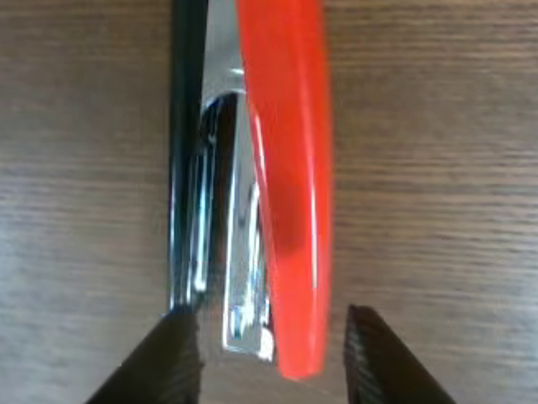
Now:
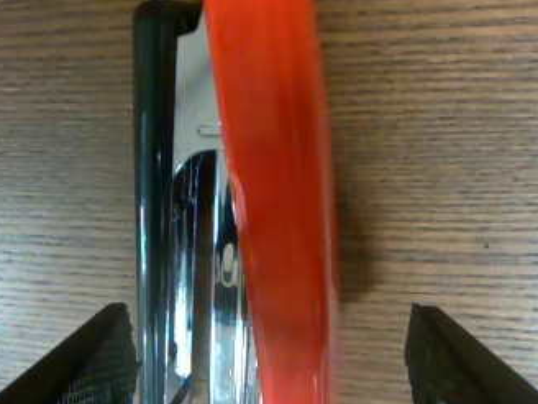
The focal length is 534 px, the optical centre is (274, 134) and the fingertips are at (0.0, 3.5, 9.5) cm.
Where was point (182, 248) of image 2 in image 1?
[203, 181]
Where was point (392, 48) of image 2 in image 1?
[382, 13]
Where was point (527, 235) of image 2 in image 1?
[487, 170]
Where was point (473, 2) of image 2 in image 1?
out of view
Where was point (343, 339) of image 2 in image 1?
[337, 260]
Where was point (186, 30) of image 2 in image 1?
out of view
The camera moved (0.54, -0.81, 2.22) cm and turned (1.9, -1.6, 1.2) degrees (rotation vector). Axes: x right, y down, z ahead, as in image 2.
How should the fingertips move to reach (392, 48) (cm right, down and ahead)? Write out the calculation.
In image 1: (382, 13)
Lens distortion: small
With the camera's turn undone = (382, 13) rotated by (-1.9, 1.6, -1.2) degrees = (394, 28)
Disparity in y = 28 − 48 = -20 px
Pixels from centre = 28 − 134 = -106 px
Depth = (focal length × move down − pixels from centre × move ahead) ÷ disparity = (534 × (-0.81) − (-106) × 2.22) ÷ (-20) = (-432.54 − (-235.32)) ÷ (-20) = -197.22 ÷ (-20) = 9.9 cm
Right of the camera = (x − centre x) × depth ÷ focal length = (392 − 274) × 9.9 ÷ 534 = 2.2 cm
Down from the camera = (y − centre y) × depth ÷ focal length = (48 − 134) × 9.9 ÷ 534 = -1.6 cm
Offset = (right, down, depth) − fingertips = (2.2, -1.6, 9.9) − (0.0, 3.5, 9.5) = (2.2, -5.1, 0.4) cm
If I closed now, would that point be between the fingertips? no
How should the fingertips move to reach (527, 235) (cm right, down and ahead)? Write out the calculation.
In image 1: (487, 170)
Lens distortion: small
With the camera's turn undone = (487, 170) rotated by (-1.9, 1.6, -1.2) degrees = (506, 184)
Disparity in y = 184 − 235 = -51 px
Pixels from centre = 184 − 134 = 50 px
Depth = (focal length × move down − pixels from centre × move ahead) ÷ disparity = (534 × (-0.81) − 50 × 2.22) ÷ (-51) = (-432.54 − 111) ÷ (-51) = -543.54 ÷ (-51) = 10.7 cm
Right of the camera = (x − centre x) × depth ÷ focal length = (527 − 274) × 10.7 ÷ 534 = 5.1 cm
Down from the camera = (y − centre y) × depth ÷ focal length = (235 − 134) × 10.7 ÷ 534 = 2.0 cm
Offset = (right, down, depth) − fingertips = (5.1, 2.0, 10.7) − (0.0, 3.5, 9.5) = (5.1, -1.5, 1.2) cm
If I closed now, would that point be between the fingertips? no
